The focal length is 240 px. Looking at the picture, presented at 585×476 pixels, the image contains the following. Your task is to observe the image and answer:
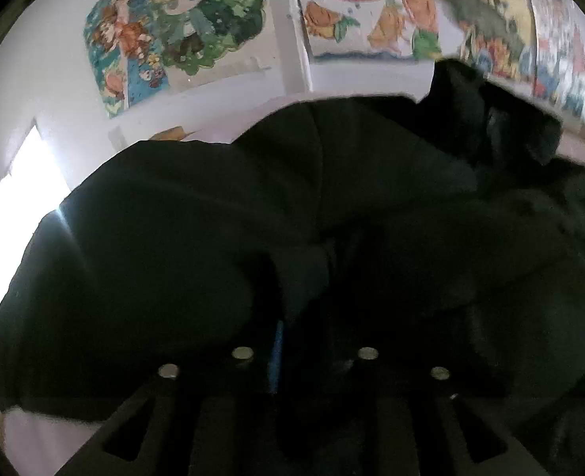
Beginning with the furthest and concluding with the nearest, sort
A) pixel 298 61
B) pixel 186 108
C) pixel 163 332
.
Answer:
pixel 186 108 → pixel 298 61 → pixel 163 332

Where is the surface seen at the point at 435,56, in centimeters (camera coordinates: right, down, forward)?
(27.9, -36.6, 31.5)

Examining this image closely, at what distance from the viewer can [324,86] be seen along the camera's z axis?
1.351 feet

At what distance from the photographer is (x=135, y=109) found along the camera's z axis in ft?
1.506

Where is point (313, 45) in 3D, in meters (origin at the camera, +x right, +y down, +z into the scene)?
(0.036, -0.360, 0.347)

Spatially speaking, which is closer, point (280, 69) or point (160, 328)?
point (160, 328)

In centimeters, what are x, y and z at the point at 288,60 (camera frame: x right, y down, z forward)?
(-1.0, -34.4, 37.9)

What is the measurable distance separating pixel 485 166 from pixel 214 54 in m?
0.508

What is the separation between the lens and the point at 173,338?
9.4 centimetres

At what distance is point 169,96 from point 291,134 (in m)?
0.438

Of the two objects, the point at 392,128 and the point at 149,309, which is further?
the point at 392,128

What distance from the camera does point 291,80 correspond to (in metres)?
0.411

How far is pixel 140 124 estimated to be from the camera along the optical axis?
0.492 metres

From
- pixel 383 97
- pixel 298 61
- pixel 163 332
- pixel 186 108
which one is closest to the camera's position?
pixel 163 332

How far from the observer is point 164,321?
9.6 cm

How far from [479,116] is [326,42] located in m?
0.310

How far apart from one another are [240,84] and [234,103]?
0.152 feet

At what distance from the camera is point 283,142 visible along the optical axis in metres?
0.199

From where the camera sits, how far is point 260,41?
0.352 meters

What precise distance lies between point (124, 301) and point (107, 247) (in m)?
0.034

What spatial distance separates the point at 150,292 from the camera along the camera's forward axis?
99mm

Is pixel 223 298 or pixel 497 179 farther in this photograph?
pixel 497 179

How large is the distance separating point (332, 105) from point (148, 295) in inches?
9.39
